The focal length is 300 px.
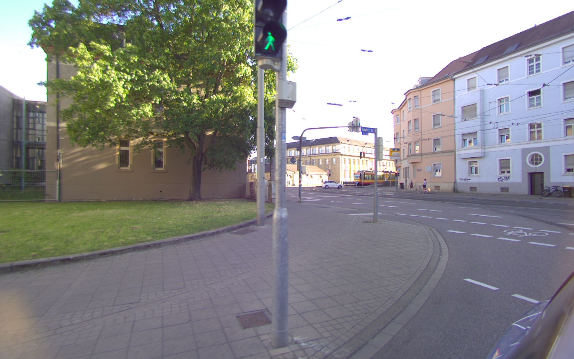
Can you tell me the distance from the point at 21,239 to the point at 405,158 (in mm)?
54380

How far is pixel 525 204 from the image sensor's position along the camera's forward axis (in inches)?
681

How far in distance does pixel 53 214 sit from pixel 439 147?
43383 mm

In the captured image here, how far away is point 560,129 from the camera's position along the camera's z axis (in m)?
28.9

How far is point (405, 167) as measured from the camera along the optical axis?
54239 millimetres

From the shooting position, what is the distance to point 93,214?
11.4 meters

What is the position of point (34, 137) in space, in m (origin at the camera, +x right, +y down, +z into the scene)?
(-24.32, -3.62, 29.05)

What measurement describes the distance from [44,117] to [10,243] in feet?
54.6

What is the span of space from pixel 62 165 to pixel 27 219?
11464 mm

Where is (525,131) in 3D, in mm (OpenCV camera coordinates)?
(25858, -4583, 31660)

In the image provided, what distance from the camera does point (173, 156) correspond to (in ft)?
73.1

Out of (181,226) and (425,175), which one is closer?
(181,226)

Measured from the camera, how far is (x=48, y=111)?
19.4m

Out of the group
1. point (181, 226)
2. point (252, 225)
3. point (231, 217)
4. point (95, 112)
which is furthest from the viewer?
point (95, 112)

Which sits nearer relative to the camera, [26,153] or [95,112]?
[95,112]

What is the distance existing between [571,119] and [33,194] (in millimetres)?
45737

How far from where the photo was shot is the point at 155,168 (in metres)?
22.0

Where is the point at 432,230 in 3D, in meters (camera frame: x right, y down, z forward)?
(4.42, 1.56, 8.79)

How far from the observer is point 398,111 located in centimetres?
5683

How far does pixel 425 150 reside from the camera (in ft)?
143

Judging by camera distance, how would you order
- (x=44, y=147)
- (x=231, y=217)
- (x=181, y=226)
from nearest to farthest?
(x=181, y=226) < (x=231, y=217) < (x=44, y=147)

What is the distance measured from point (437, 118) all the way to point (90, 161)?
41.7 metres

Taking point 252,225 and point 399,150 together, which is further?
point 399,150
